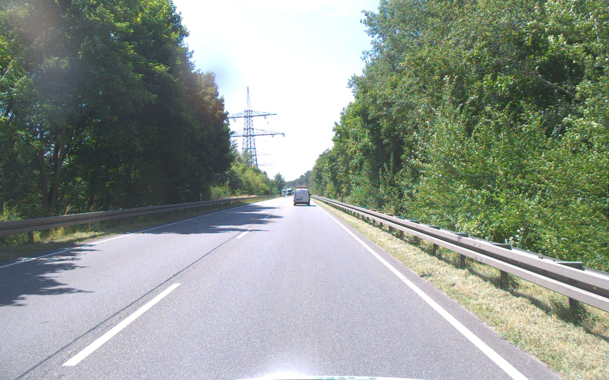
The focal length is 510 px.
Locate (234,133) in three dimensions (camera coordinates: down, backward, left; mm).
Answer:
(-4651, -46890, 6890)

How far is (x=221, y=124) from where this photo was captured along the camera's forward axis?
48.6 m

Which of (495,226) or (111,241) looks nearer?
(495,226)

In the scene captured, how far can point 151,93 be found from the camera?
24091mm

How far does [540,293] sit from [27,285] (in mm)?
7848

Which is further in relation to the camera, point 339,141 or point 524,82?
point 339,141

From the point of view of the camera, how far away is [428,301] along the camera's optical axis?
23.6 ft

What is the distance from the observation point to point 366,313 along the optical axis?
21.5 feet

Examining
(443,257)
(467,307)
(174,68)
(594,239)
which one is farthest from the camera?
(174,68)

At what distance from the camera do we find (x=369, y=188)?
131 ft

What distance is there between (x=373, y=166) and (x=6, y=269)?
33868 millimetres

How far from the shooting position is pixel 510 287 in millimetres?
7571

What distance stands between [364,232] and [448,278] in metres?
9.87

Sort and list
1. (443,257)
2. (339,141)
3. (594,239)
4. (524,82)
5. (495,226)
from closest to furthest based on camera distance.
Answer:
(594,239) → (443,257) → (495,226) → (524,82) → (339,141)

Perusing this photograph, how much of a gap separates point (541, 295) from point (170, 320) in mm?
4745

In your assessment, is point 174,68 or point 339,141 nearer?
point 174,68

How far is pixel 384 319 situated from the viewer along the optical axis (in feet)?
20.3

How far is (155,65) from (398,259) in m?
17.3

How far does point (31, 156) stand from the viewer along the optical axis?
20859 millimetres

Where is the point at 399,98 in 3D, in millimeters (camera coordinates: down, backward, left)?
(-4369, -26329, -4626)

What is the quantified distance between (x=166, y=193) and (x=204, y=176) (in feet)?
34.7

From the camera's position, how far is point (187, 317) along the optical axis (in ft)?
20.2

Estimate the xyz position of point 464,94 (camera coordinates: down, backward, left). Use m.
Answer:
(-3.47, -20.20, -6.12)
